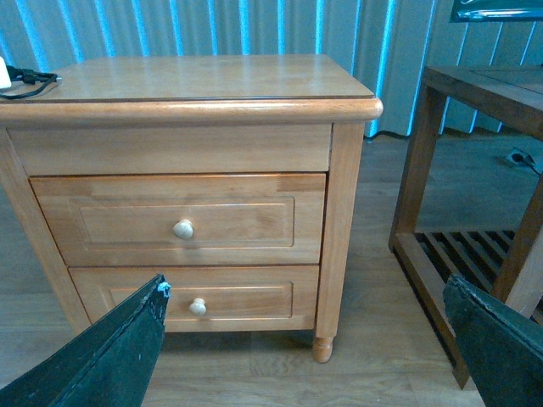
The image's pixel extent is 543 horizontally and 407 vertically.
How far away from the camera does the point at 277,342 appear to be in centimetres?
67.7

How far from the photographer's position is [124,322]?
0.074 metres

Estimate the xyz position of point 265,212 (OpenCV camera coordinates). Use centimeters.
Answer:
(-0.8, 0.6, 44.5)

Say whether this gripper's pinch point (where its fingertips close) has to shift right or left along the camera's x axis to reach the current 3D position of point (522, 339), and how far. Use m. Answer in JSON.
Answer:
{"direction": "right", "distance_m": 0.047}

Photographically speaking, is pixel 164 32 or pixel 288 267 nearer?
pixel 288 267

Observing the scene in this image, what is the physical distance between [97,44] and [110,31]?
0.264ft

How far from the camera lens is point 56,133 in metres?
0.385

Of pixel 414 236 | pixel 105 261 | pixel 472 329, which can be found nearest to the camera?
pixel 472 329

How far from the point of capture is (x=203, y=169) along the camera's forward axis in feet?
1.355

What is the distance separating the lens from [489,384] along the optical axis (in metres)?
0.079

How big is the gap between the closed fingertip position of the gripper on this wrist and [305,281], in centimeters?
42.7

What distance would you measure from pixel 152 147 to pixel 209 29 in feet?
3.850

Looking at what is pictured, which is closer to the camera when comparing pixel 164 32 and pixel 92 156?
pixel 92 156

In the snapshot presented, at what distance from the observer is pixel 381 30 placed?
1382mm

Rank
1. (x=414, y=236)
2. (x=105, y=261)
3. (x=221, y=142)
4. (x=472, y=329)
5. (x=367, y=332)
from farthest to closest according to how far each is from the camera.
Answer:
(x=414, y=236)
(x=367, y=332)
(x=105, y=261)
(x=221, y=142)
(x=472, y=329)

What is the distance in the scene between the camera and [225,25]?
1.364m

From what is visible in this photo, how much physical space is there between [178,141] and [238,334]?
0.456 metres

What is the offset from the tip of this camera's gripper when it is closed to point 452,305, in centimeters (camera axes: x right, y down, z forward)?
(4.2, 0.4, -0.8)

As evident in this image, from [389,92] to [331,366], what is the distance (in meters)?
1.297

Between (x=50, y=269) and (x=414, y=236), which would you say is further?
(x=414, y=236)

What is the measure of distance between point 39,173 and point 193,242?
208mm

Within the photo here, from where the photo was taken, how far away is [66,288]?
0.513m

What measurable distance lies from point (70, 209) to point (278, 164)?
0.914 ft

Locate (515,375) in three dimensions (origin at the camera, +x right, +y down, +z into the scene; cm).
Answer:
(5.2, 3.6, 7.2)

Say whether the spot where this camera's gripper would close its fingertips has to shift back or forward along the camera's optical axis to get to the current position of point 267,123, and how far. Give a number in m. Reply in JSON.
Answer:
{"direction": "forward", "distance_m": 0.280}

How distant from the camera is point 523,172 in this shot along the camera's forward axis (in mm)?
1322

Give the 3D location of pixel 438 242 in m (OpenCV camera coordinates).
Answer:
(0.418, 0.089, 0.845)
